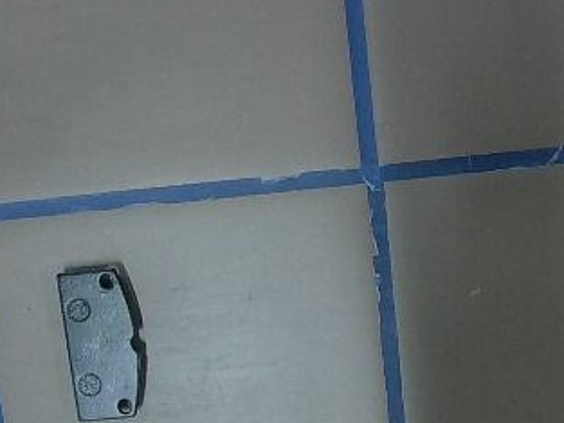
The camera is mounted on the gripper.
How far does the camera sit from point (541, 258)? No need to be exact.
approx. 47 cm
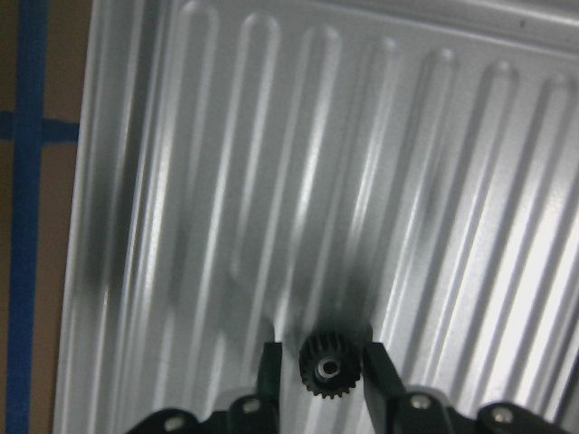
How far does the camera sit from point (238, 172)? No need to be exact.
approx. 15 cm
